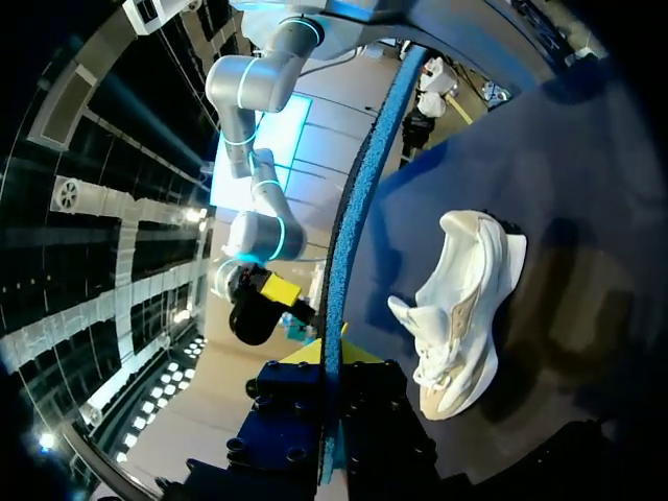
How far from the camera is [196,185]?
5.091 m

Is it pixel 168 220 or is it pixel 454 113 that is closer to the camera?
pixel 454 113

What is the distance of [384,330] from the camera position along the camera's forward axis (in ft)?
1.737

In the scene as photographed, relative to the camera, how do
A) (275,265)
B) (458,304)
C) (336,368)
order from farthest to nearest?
(275,265) → (458,304) → (336,368)

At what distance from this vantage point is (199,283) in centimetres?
577.9

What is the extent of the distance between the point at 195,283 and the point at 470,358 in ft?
23.179

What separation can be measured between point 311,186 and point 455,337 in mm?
2153

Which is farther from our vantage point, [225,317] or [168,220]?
[168,220]

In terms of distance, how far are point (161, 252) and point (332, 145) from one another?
494.3cm

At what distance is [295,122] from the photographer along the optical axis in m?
1.447

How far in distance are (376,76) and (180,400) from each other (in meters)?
4.187

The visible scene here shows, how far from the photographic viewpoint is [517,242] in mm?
208

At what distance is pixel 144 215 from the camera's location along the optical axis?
3448 mm

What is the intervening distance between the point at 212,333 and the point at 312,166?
94.13 inches

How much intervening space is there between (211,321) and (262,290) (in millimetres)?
2762

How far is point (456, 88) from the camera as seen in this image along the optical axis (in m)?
1.425

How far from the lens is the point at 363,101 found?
2054 millimetres

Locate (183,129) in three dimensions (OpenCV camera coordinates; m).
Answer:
(-3.520, -2.971, 3.691)

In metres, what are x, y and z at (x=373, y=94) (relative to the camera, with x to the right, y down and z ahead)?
(0.475, -1.878, 2.040)

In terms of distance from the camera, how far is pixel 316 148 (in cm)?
211.5

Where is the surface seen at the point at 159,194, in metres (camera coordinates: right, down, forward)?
(-3.951, -1.395, 3.753)

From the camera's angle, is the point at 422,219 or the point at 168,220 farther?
the point at 168,220

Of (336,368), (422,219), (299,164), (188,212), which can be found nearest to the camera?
(336,368)
